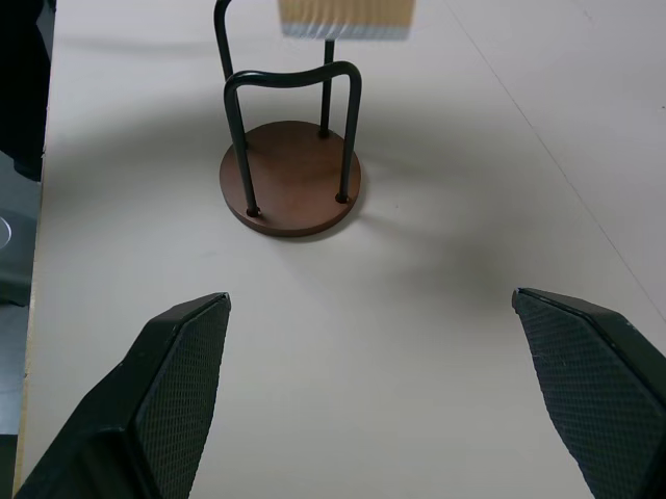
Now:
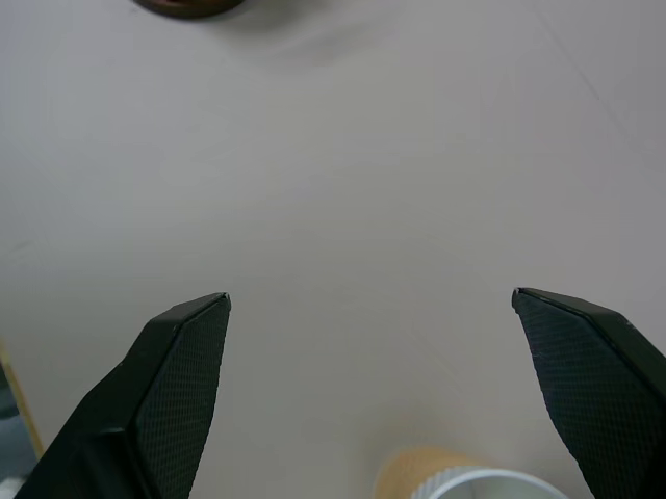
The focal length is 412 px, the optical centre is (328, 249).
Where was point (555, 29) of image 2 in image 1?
[631, 298]
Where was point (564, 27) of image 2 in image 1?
[641, 297]
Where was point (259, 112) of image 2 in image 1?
[325, 336]
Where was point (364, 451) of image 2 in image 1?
out of view
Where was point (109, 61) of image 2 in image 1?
[204, 262]
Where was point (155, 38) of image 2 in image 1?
[249, 249]
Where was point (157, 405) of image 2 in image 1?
on the gripper
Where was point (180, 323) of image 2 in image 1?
on the gripper
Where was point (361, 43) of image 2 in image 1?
[434, 284]
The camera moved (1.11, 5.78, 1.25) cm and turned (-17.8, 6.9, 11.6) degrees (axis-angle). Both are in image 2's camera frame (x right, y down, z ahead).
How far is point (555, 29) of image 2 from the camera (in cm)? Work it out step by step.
Same point in image 1: (631, 298)
Lens distortion: small
Without the rotation = (631, 298) rotated by (17.8, -6.9, -11.6) degrees = (560, 116)
Parallax in y = 116 - 29 = 87 px
Pixels from centre = 116 - 249 = -133 px
Depth = (focal length * move down - pixels from centre * move ahead) / parallax = (412 * 5.78 - (-133) * 1.25) / 87 = (2381.36 - (-166.25)) / 87 = 2547.61 / 87 = 29.3 cm
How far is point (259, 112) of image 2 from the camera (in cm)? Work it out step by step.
Same point in image 1: (325, 336)
Lens distortion: small
Without the rotation = (325, 336) rotated by (17.8, -6.9, -11.6) degrees = (280, 211)
Parallax in y = 211 - 112 = 99 px
Pixels from centre = 211 - 249 = -38 px
Depth = (focal length * move down - pixels from centre * move ahead) / parallax = (412 * 5.78 - (-38) * 1.25) / 99 = (2381.36 - (-47.5)) / 99 = 2428.86 / 99 = 24.5 cm
